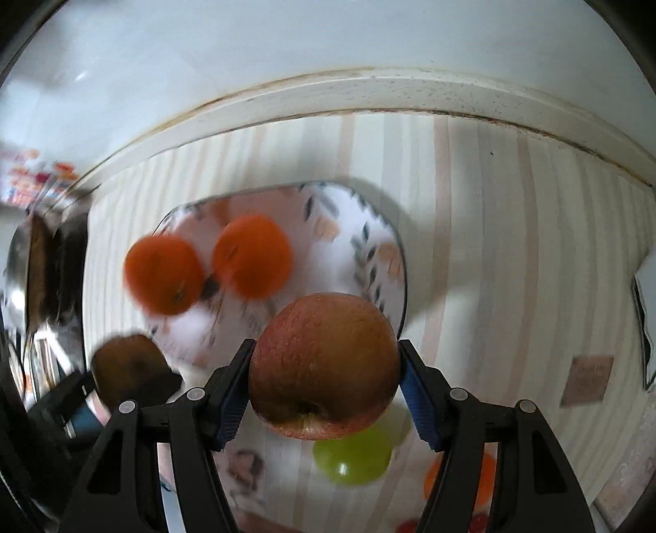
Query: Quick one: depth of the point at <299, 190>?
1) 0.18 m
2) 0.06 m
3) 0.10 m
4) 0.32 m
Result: 1
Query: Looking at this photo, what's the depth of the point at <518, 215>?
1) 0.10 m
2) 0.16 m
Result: 2
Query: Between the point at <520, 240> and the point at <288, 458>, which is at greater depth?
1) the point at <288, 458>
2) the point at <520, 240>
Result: 1
